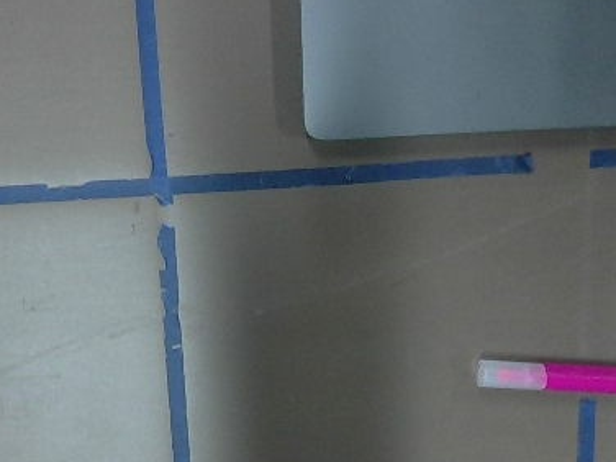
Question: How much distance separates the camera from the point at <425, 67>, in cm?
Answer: 42.1 centimeters

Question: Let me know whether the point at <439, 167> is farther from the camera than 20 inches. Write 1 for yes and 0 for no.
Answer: 0

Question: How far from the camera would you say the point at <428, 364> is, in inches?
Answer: 17.7 inches

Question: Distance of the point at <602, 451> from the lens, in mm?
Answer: 468 millimeters

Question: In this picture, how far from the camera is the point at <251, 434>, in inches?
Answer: 17.4 inches

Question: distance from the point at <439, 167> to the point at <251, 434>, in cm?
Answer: 18.9 centimeters

